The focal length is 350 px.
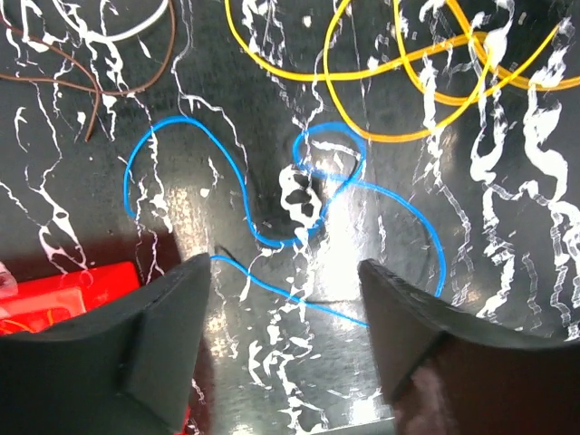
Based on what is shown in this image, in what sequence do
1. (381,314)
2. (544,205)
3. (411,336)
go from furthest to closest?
(544,205)
(381,314)
(411,336)

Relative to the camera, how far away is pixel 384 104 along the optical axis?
0.747 ft

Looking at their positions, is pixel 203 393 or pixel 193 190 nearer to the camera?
pixel 193 190

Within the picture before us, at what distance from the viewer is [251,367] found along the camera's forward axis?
0.256 meters

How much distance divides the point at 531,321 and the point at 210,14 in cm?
30.7

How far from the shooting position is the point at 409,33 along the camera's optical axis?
22.1 centimetres

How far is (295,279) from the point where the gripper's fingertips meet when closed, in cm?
9.9

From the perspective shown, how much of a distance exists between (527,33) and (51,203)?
1.077 feet

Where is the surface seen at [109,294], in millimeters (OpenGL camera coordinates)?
(-100, -40, -192)

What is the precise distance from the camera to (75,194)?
230 mm

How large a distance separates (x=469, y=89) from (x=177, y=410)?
0.241 meters

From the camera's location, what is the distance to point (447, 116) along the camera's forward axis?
0.230 m

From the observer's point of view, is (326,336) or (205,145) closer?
(205,145)

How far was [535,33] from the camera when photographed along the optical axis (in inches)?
8.80

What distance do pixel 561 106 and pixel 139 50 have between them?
0.276m

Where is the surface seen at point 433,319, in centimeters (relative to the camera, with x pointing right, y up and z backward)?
(3.3, -2.3, -8.3)

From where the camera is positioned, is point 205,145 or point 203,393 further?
point 203,393

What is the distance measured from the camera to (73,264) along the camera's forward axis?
238 millimetres

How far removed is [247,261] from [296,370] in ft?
0.294

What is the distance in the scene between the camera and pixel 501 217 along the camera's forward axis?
0.244m

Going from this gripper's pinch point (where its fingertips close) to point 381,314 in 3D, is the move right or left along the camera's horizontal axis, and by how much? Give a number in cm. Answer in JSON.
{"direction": "right", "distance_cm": 3.2}

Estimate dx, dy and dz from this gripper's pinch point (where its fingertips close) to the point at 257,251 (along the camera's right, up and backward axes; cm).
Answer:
(-2.1, -0.2, -9.2)

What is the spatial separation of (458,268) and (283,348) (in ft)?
0.450

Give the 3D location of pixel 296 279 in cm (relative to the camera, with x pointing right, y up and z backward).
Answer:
(0.4, -4.1, -24.6)

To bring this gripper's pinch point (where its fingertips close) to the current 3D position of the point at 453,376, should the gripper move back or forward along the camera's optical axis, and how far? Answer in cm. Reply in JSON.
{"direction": "back", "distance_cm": 8.2}

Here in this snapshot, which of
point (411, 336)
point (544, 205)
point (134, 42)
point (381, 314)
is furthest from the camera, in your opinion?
point (544, 205)

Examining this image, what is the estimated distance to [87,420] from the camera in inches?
2.47
